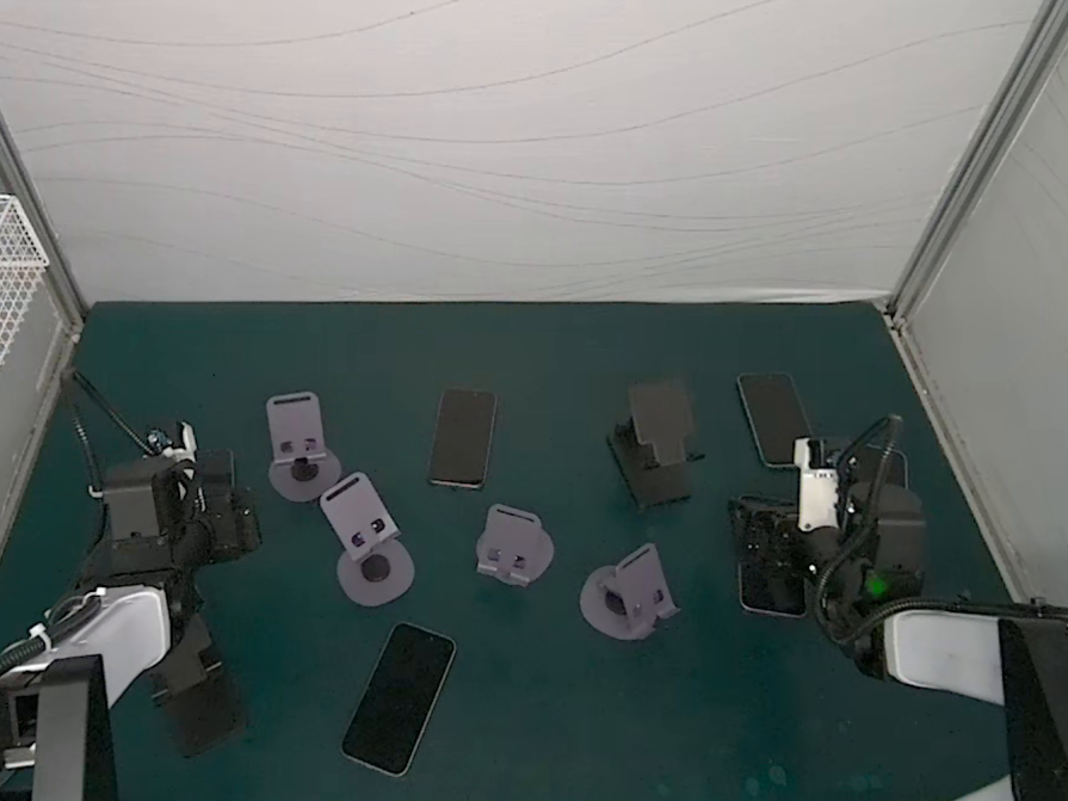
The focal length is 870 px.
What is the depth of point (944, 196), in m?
1.14
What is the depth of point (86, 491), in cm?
71.5
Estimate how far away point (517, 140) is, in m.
1.06
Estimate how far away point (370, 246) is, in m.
1.18
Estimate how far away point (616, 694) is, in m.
0.89
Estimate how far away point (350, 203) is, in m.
1.14
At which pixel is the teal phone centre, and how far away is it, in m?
(386, 732), 0.880 m
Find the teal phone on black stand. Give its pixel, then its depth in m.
(223, 511), 0.846 m
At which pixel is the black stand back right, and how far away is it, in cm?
(653, 456), 99.2 cm
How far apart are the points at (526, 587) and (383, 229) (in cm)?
50.0
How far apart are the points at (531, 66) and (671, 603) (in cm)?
60.9
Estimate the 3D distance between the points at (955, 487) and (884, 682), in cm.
47.9
